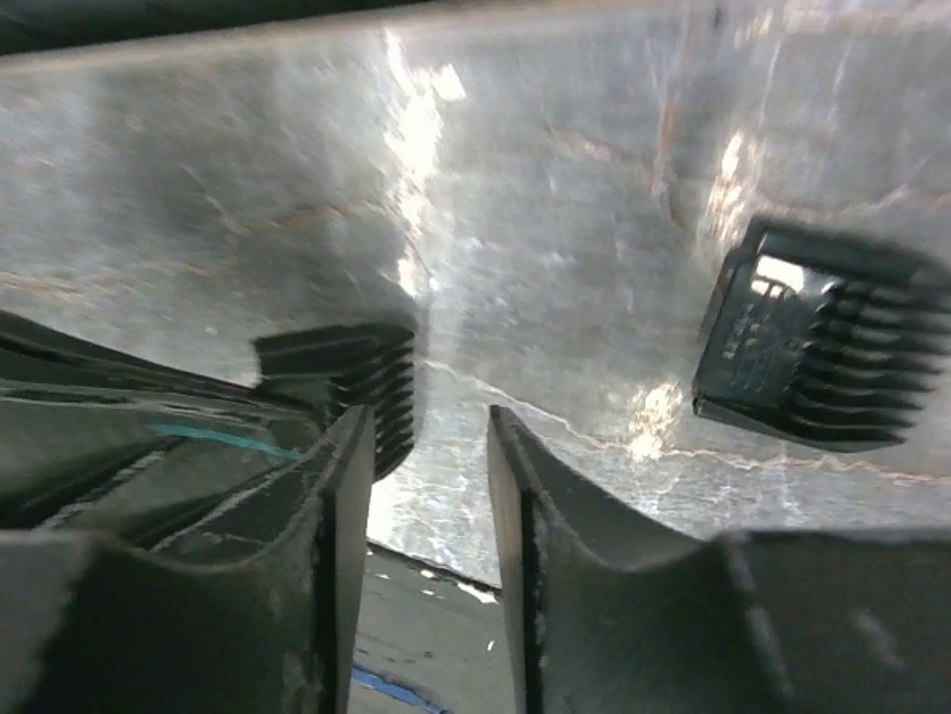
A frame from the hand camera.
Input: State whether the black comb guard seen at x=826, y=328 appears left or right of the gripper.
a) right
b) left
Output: a
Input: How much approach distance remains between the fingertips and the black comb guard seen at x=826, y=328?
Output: 1.0 centimeters.
